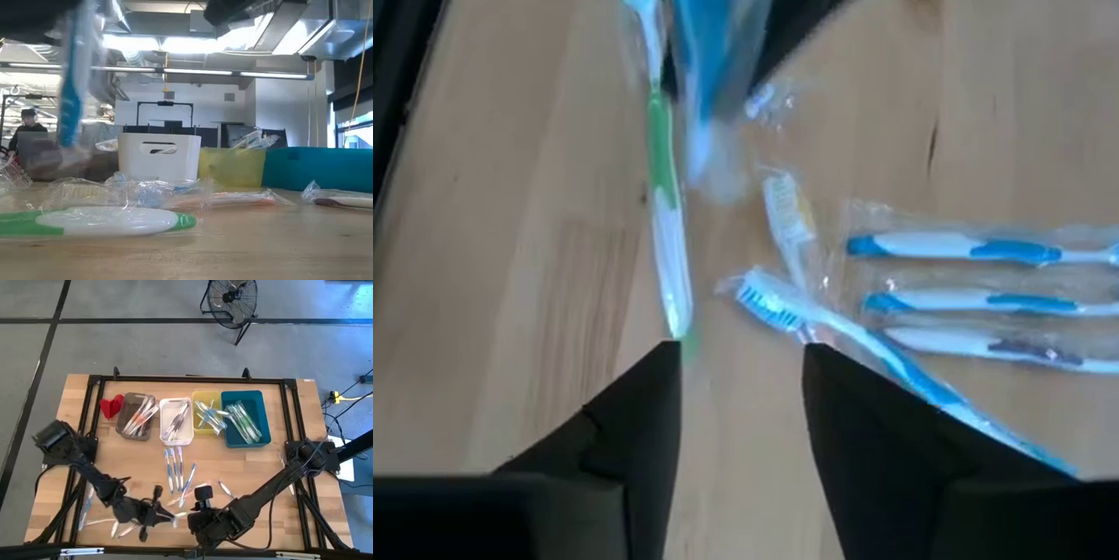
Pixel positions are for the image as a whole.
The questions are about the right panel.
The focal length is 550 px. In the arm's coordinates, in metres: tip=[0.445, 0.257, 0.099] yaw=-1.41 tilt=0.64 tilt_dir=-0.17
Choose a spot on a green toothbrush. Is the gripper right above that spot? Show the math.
Green toothbrush: pixel (664, 211)
Going straight down, the gripper lands at: (659, 386)
Offset right in the image ≈ -0.001 m
Offset up in the image ≈ 0.070 m
Image right, in the arm's axes = (cos(yaw), sin(yaw)) = (cos(-1.41), sin(-1.41)) = (0.160, -0.987)
Image up, in the arm's axes = (-sin(yaw), cos(yaw)) = (0.987, 0.160)
Move = offset right × image right + offset up × image up = -0.001 × (0.160, -0.987) + 0.070 × (0.987, 0.160) = (0.069, 0.012) m
Goal = tip + move = (0.445, 0.257) + (0.069, 0.012) = (0.514, 0.269) m
Length of the move = √(0.069² + 0.012²) = 0.070 m
Lined up (within 0.02 m)? 0.070 ≥ 0.02, so no
